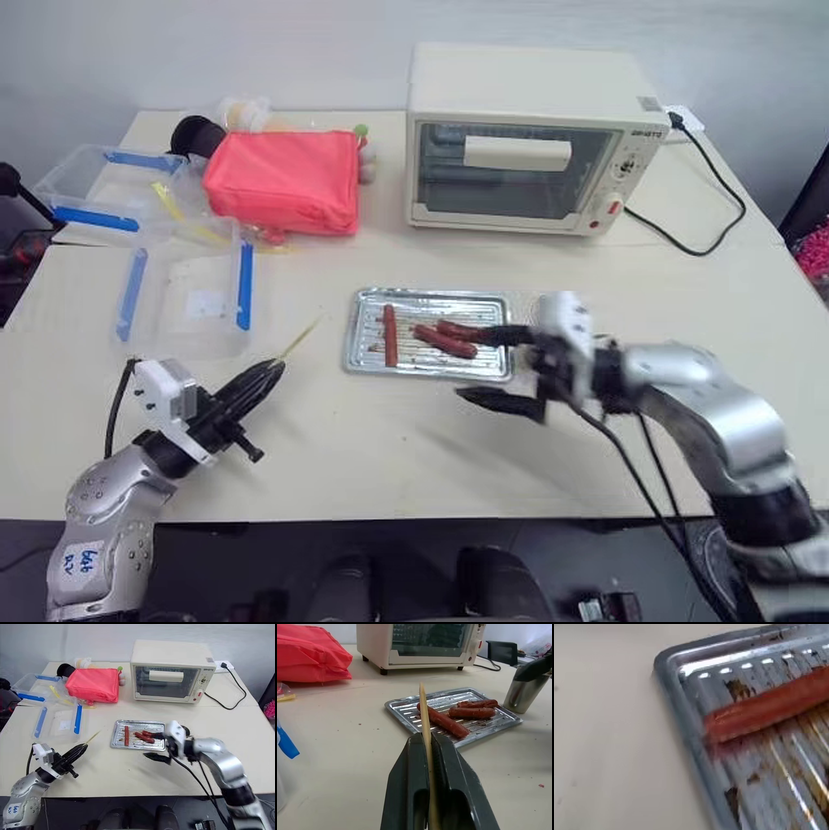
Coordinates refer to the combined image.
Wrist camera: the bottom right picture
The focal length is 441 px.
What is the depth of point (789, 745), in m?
0.210
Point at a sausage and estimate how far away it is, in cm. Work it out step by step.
Position in the image: (784, 696)
Endpoints: (781, 685), (794, 716)
Size in pixels = √((794 - 781)² + (716 - 685)²) = 34 px
Physical size ≈ 1.7 cm
Distance = focal length × physical size / size in pixels = 441 × 1.7 / 34 = 22.0 cm
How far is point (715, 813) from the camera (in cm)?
19.1
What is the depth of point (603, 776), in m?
0.211
